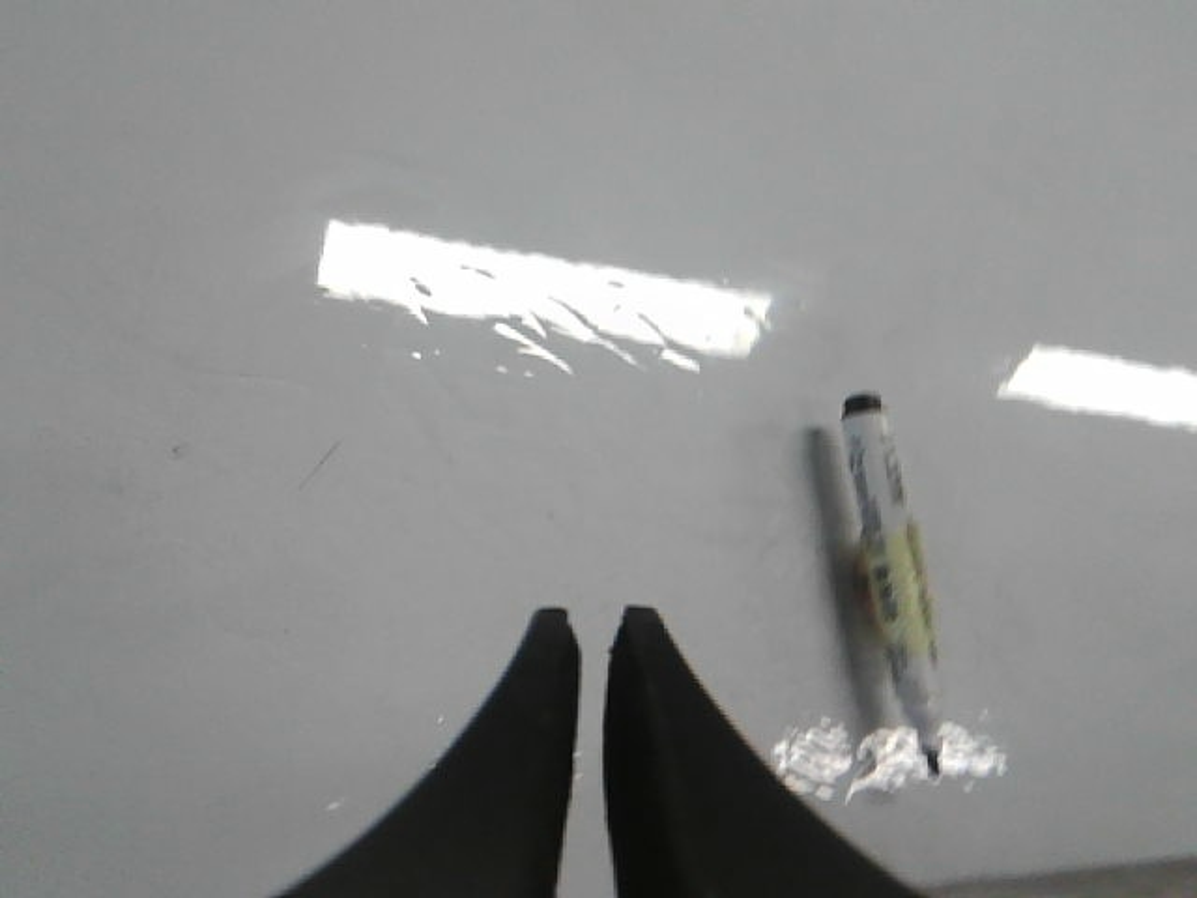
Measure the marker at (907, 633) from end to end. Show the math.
True span ~ 13.7 cm
Edge pixels: (859, 393), (935, 773)
Apparent span = sqrt((935 - 859)**2 + (773 - 393)**2) = 388 px
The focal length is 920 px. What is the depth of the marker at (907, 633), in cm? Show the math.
Depth = focal length * true span / apparent span = 920 * 13.7 / 388 = 32.5 cm
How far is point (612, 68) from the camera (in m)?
0.338
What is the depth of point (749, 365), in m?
0.335
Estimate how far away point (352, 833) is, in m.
0.247
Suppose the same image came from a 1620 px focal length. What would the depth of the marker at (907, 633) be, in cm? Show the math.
Depth = focal length * true span / apparent span = 1620 * 13.7 / 388 = 57.2 cm
